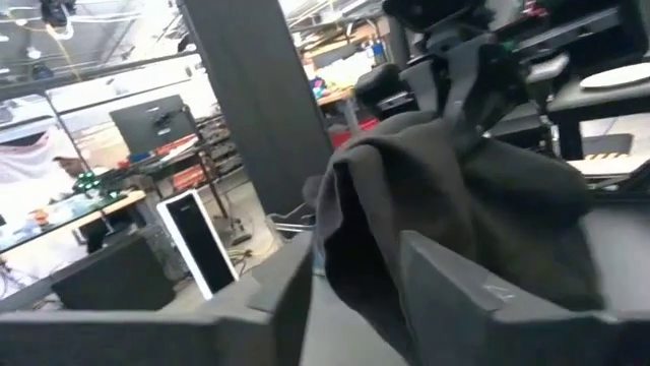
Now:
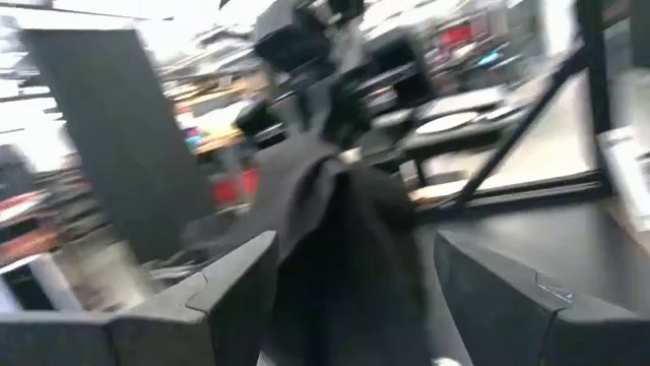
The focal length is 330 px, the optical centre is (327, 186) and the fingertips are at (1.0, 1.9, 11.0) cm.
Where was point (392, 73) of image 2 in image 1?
[575, 26]
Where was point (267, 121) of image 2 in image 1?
[393, 89]
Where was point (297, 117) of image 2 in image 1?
[431, 85]
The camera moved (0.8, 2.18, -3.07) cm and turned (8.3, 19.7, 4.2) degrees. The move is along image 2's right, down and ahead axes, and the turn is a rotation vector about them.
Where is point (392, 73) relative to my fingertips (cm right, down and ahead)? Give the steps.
In image 1: (575, 26)
Lens distortion: small, but the parallax is too slight for a reliable depth
Depth by eye ≈ 25.3 cm
Right of the camera = (x - centre x) * depth / focal length = (392 - 327) * 25.3 / 330 = 5.0 cm
Down from the camera = (y - centre y) * depth / focal length = (73 - 186) * 25.3 / 330 = -8.7 cm
Offset = (right, down, depth) - fingertips = (5.0, -8.7, 25.3) - (1.0, 1.9, 11.0) = (4.0, -10.6, 14.3) cm
Would closing now pinch that exact spot? no
